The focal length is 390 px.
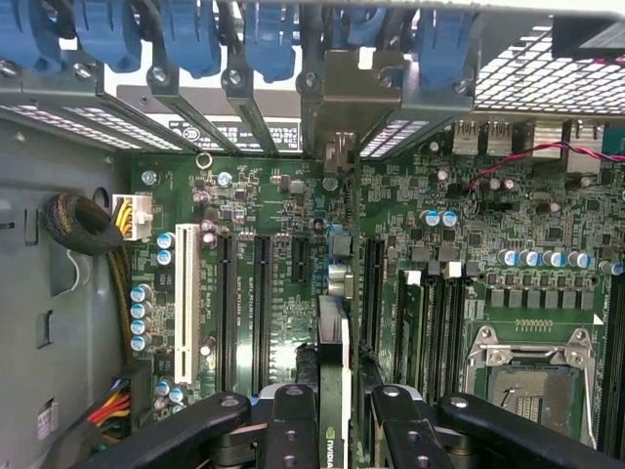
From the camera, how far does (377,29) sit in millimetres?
93

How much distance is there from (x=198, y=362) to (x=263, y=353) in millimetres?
36

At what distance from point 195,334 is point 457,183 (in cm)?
16.3

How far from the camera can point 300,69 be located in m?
0.102

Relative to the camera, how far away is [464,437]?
0.093 meters

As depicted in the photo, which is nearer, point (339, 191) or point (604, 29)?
point (604, 29)

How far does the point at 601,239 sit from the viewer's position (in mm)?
218

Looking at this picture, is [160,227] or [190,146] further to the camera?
[160,227]

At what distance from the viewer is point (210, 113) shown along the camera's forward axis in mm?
128

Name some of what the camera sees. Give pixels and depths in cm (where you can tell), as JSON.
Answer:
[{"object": "gpu", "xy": [334, 342]}, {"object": "motherboard", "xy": [459, 195], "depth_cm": 21.3}]

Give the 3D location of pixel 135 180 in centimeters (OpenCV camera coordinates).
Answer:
(-9.7, -3.2, 21.1)

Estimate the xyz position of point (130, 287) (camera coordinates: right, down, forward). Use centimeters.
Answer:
(-10.1, 2.7, 21.4)

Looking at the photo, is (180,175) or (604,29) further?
(180,175)

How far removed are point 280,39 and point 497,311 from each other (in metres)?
0.194

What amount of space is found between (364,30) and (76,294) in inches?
6.60

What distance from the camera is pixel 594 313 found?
221 millimetres

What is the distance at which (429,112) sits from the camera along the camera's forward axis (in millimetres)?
109

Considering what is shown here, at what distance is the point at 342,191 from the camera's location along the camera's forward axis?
21.4cm
